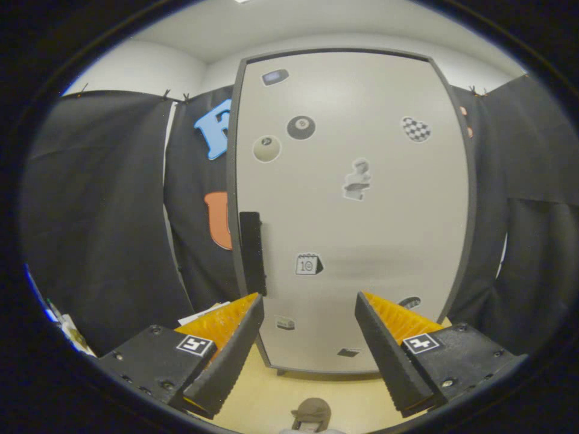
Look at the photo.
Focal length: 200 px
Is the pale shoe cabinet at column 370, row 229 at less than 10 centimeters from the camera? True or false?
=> false
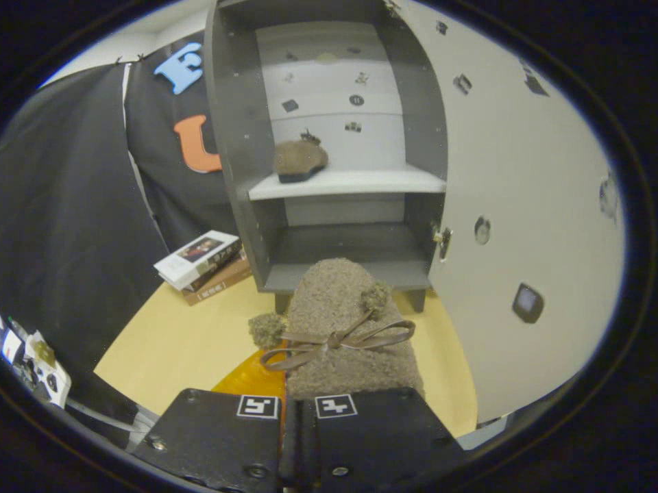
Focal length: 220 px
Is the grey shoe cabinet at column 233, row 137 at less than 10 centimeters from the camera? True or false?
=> false
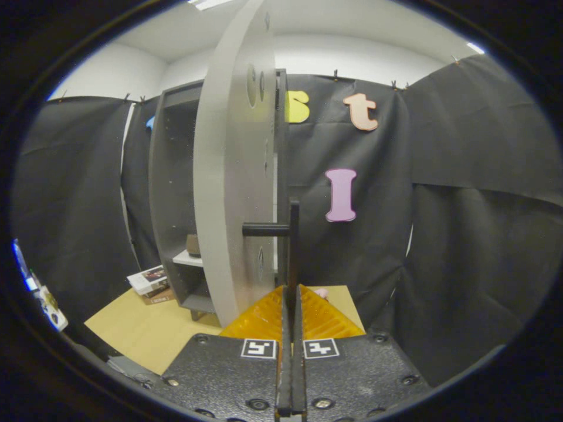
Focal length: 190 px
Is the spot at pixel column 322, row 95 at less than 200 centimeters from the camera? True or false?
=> true
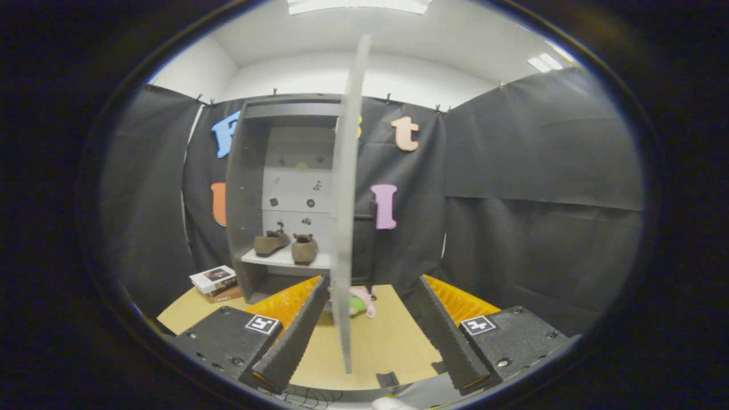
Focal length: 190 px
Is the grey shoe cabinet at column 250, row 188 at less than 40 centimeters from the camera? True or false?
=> false
